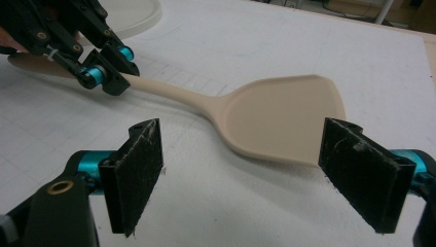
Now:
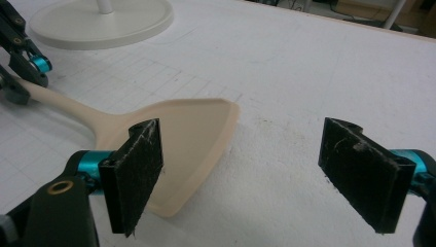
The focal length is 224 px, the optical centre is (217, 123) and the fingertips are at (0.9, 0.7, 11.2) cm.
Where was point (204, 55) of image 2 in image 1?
[190, 49]
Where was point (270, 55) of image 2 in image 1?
[256, 48]
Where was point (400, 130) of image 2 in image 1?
[377, 115]
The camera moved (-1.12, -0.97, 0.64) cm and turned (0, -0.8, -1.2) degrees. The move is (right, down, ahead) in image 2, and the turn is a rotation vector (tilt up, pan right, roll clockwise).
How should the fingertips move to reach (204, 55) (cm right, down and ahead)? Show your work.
In image 1: (190, 49)
Lens distortion: small
With the camera's turn undone = (190, 49) rotated by (0, 0.8, 1.2) degrees = (195, 49)
Shift in x = 195 - 204 = -9 px, too small to triangulate
Depth: about 28.5 cm
Right of the camera = (x - centre x) * depth / focal length = (204 - 217) * 28.5 / 224 = -1.7 cm
Down from the camera = (y - centre y) * depth / focal length = (55 - 123) * 28.5 / 224 = -8.7 cm
From the fingertips = (right, down, depth) - fingertips = (-1.7, -8.7, 28.5) - (0.9, 0.7, 11.2) = (-2.6, -9.4, 17.3) cm
Between the fingers? no
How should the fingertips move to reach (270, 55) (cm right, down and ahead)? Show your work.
In image 1: (256, 48)
Lens distortion: small
With the camera's turn undone = (256, 48) rotated by (0, 0.8, 1.2) degrees = (261, 49)
Shift in x = 261 - 270 = -9 px, too small to triangulate
Depth: about 28.8 cm
Right of the camera = (x - centre x) * depth / focal length = (270 - 217) * 28.8 / 224 = 6.8 cm
Down from the camera = (y - centre y) * depth / focal length = (55 - 123) * 28.8 / 224 = -8.7 cm
From the fingertips = (right, down, depth) - fingertips = (6.8, -8.7, 28.8) - (0.9, 0.7, 11.2) = (5.9, -9.4, 17.6) cm
Between the fingers? no
